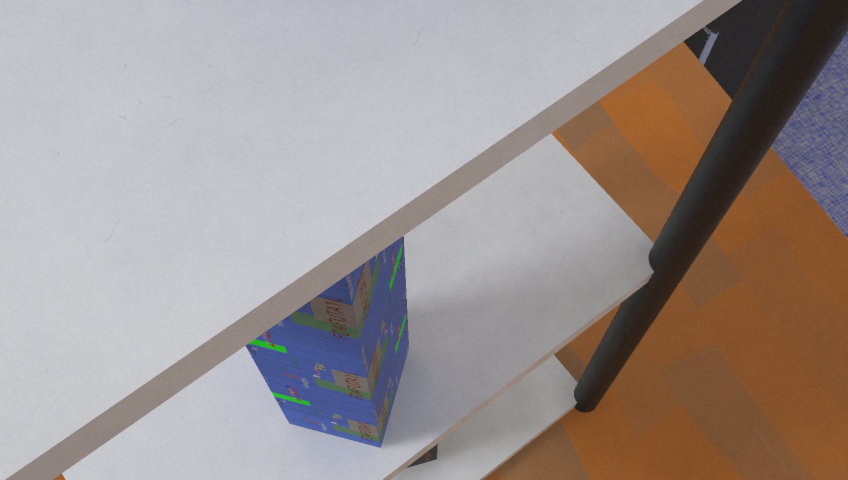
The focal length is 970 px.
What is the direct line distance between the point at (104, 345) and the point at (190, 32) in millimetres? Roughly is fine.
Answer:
roughly 67mm
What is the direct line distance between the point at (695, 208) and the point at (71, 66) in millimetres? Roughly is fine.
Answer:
roughly 248mm
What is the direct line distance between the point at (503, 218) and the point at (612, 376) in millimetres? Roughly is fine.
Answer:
roughly 180mm
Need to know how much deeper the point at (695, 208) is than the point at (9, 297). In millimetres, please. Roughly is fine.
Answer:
195mm, approximately.
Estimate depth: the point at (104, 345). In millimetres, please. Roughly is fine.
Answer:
Estimated at 172mm.
